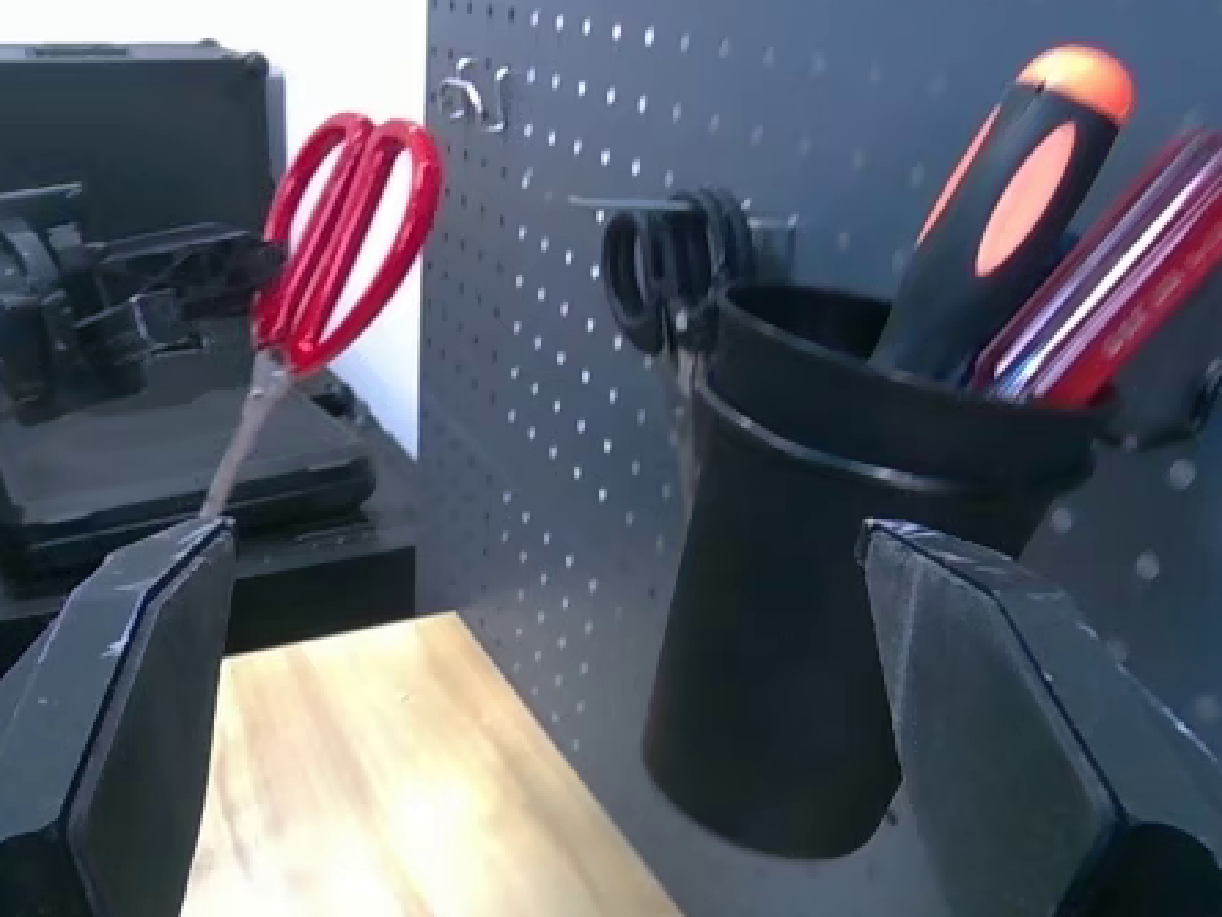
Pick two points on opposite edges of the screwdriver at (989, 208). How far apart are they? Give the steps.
True size ≈ 2.5 cm
Edge pixels: (945, 185), (1056, 243)
Size in the image = √((1056 − 945)² + (243 − 185)²) = 125 px
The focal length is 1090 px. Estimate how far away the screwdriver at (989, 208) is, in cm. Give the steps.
Depth = focal length × true size / size in the image = 1090 × 2.5 / 125 = 21.8 cm
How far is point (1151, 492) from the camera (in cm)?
24.9
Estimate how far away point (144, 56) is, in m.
1.298
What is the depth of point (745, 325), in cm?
22.0
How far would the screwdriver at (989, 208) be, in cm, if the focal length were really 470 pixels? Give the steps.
Depth = focal length × true size / size in the image = 470 × 2.5 / 125 = 9.4 cm
